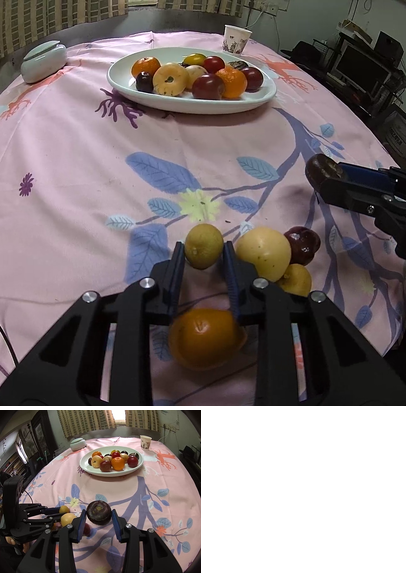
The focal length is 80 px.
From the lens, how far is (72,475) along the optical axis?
30.3cm

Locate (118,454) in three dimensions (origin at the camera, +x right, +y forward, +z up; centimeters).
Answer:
(6.8, 24.6, 13.5)

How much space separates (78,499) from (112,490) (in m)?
0.097

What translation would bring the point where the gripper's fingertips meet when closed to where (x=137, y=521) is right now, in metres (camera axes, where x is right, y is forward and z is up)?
(0.079, 0.009, -0.026)

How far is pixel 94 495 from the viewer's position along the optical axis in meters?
0.210

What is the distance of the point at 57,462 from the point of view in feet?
1.525

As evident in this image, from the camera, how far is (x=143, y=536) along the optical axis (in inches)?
2.51

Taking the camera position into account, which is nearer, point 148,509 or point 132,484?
point 148,509

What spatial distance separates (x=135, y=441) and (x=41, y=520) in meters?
0.675

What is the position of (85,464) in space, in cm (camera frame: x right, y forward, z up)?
(-5.8, 30.1, 11.1)

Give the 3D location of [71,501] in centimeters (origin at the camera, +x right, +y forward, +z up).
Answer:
(-7.9, 21.1, -2.6)

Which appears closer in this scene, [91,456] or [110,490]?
[110,490]

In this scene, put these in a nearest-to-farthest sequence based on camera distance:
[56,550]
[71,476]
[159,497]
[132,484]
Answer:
[56,550] → [159,497] → [132,484] → [71,476]

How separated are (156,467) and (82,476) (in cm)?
28.7

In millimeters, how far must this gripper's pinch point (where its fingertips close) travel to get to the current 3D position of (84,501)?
85

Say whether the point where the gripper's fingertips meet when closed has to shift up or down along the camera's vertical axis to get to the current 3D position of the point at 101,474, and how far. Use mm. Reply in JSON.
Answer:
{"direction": "up", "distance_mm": 86}

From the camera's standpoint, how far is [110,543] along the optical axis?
12.4cm

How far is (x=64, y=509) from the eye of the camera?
17.2 centimetres

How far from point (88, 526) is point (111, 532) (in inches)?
1.90

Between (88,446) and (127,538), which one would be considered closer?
(127,538)

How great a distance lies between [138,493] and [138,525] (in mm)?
85

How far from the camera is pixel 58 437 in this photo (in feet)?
3.823

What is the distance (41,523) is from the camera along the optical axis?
0.345 feet

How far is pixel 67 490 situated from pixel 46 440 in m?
1.673

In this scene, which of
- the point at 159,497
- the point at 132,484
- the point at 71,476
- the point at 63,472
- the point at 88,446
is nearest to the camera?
the point at 159,497

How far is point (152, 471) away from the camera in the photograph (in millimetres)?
217

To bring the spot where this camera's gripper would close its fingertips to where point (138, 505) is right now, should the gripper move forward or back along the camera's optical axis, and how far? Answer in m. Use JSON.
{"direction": "forward", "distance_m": 0.034}
